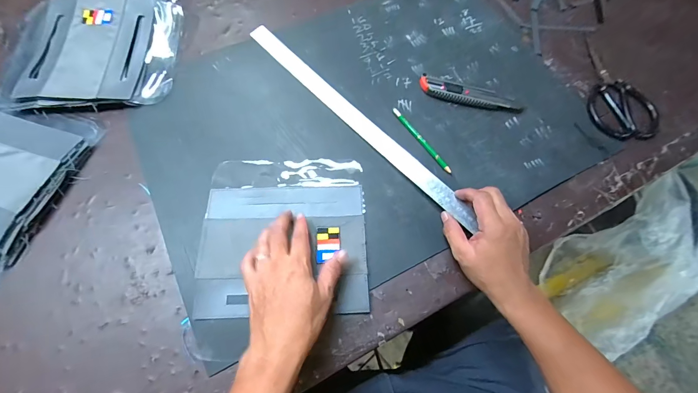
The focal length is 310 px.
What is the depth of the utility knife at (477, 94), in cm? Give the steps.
Opposite edges: (419, 83), (523, 109)
True size parallel to the image plane ≈ 17.5 cm
Size in the image = √((523 − 419)² + (109 − 83)²) = 107 px
Distance = focal length × true size / size in the image = 310 × 17.5 / 107 = 50.7 cm
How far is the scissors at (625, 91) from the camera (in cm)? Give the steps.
Opposite edges: (585, 44), (659, 119)
True size parallel to the image plane ≈ 17.9 cm
Size in the image = √((659 − 585)² + (119 − 44)²) = 105 px
Distance = focal length × true size / size in the image = 310 × 17.9 / 105 = 52.8 cm
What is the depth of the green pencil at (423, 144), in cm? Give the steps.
Opposite edges: (393, 108), (451, 173)
True size parallel to the image plane ≈ 13.4 cm
Size in the image = √((451 − 393)² + (173 − 108)²) = 87 px
Distance = focal length × true size / size in the image = 310 × 13.4 / 87 = 47.7 cm
